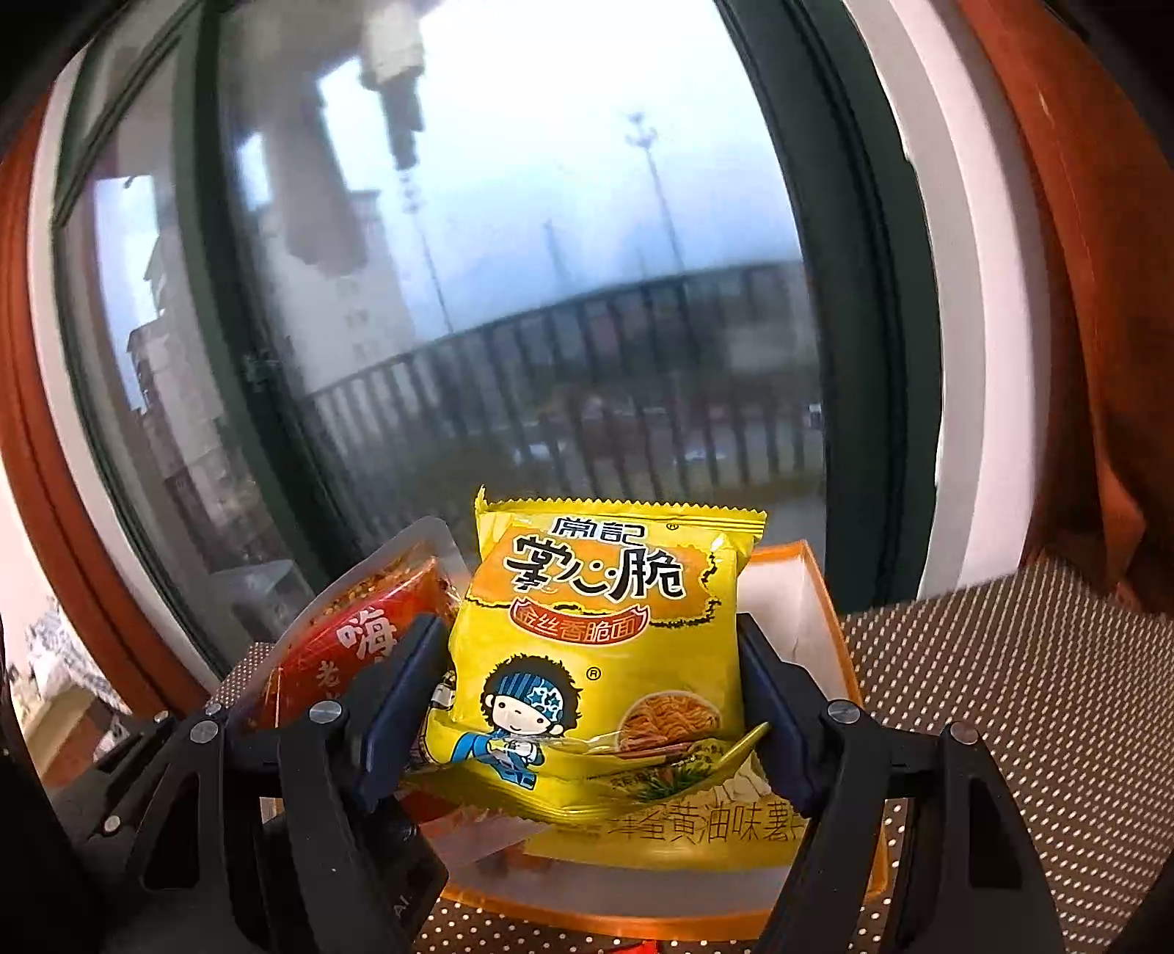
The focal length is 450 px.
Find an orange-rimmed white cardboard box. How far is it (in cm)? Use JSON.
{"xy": [577, 892], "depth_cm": 20.5}
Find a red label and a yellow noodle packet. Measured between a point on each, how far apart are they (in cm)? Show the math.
Red label: at (596, 630), depth ~ 10.2 cm
Yellow noodle packet: at (596, 697), depth ~ 8.9 cm
Offset across the image ~ 1.1 cm
Depth offset = 10.2 - 8.9 = 1.3 cm
Distance = sqrt(offset across the image**2 + depth offset**2) = sqrt(1.1**2 + 1.3**2) = 1.7 cm
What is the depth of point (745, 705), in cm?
9.2
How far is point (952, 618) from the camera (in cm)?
29.3
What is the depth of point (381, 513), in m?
0.642
